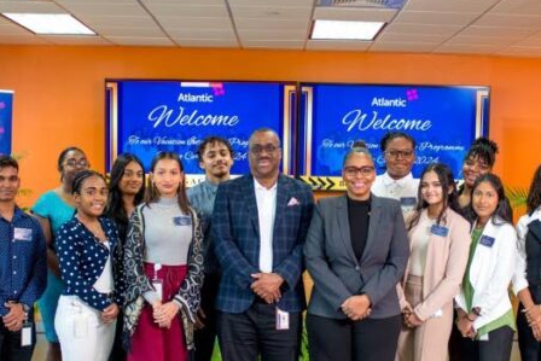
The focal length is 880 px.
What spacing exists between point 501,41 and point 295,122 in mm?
2475

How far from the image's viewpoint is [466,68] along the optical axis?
403 inches

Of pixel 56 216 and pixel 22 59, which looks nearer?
pixel 56 216

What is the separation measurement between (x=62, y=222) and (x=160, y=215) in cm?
70

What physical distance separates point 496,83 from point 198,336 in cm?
659

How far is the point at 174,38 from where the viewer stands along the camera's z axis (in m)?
9.43

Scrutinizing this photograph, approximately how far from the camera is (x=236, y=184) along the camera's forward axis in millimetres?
4528

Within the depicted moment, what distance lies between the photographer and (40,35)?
31.0ft

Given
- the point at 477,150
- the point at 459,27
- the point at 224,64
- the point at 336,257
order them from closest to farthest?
the point at 336,257 → the point at 477,150 → the point at 459,27 → the point at 224,64

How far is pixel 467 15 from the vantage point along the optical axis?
7.56 meters

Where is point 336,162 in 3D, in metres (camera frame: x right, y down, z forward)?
(0.76, -0.21, 10.10)

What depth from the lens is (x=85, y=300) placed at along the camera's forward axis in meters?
4.43

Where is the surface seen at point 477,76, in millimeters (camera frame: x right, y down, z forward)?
(2435, -1218, 10243)

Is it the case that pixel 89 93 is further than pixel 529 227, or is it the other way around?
pixel 89 93

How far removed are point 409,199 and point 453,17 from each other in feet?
9.46

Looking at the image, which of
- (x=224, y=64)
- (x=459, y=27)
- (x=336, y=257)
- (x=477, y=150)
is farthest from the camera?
(x=224, y=64)

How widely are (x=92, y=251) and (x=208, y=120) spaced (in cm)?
575

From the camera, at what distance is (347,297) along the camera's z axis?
4251 mm

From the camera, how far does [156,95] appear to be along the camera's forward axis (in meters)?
10.1

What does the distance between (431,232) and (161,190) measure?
4.55 ft

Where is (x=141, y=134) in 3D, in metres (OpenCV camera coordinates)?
(-1.47, -0.52, 10.12)

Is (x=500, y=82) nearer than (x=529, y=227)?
No

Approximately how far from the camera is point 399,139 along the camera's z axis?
5.08 m
